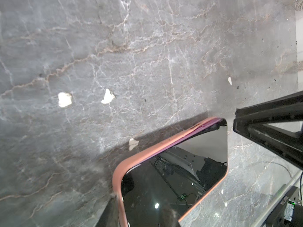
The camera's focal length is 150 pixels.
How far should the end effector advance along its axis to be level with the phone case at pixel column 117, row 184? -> About 12 millimeters.
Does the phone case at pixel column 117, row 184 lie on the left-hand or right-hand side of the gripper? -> The answer is left.
